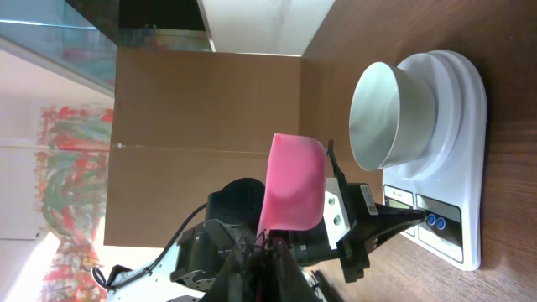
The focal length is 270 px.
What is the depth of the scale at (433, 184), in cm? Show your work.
True size ≈ 21.3 cm
Edge pixels: (430, 250), (438, 51)
Size in pixels = √((438 - 430)² + (250 - 51)²) = 199 px
Distance = focal length × true size / size in pixels = 270 × 21.3 / 199 = 28.9 cm
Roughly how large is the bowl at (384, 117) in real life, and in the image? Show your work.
True size ≈ 9.8 cm
Edge pixels: (392, 66), (392, 165)
Size in pixels = 165 - 66 = 99 px
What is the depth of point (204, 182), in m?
1.112
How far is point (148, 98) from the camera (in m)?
1.109
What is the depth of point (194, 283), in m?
0.318
